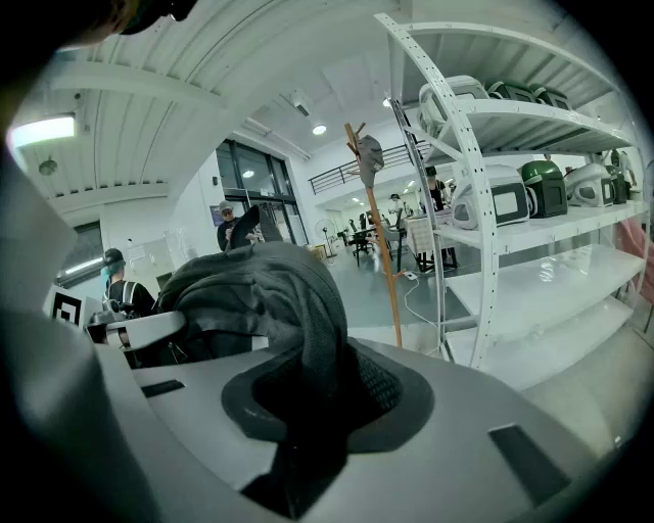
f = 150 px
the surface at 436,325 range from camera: 1.04 m
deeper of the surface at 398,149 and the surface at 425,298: the surface at 398,149
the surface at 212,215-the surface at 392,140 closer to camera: the surface at 212,215
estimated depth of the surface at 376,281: 2.35 m
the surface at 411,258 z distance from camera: 2.67 m
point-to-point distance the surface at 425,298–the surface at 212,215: 3.96 m
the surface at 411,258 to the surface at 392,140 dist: 5.30 m
